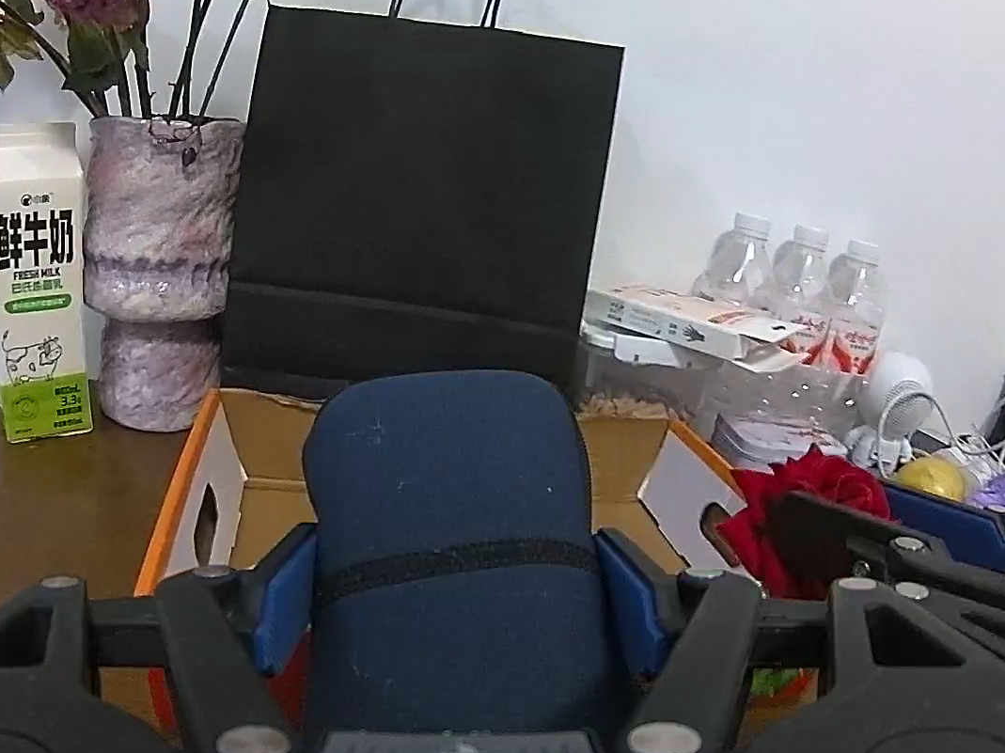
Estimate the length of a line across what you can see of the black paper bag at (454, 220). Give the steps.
True size ≈ 24.7 cm
Edges: (239, 190), (593, 240)
Size in pixels = √((593 - 239)² + (240 - 190)²) = 358 px
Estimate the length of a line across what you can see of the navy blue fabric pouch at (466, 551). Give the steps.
True size ≈ 5.6 cm
Edges: (317, 553), (596, 551)
Size in pixels = √((596 - 317)² + (553 - 551)²) = 279 px
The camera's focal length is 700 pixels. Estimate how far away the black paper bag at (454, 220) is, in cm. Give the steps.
Distance from the camera = focal length · true size / size in pixels = 700 · 24.7 / 358 = 48.3 cm
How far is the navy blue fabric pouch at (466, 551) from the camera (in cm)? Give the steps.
Distance from the camera = focal length · true size / size in pixels = 700 · 5.6 / 279 = 14.1 cm
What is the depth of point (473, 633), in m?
0.12
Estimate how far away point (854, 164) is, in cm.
56.2
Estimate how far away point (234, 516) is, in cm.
40.4
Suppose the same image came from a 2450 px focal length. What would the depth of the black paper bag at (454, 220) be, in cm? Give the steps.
Distance from the camera = focal length · true size / size in pixels = 2450 · 24.7 / 358 = 169.0 cm
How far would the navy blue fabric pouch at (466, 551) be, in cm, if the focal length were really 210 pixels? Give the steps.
Distance from the camera = focal length · true size / size in pixels = 210 · 5.6 / 279 = 4.2 cm
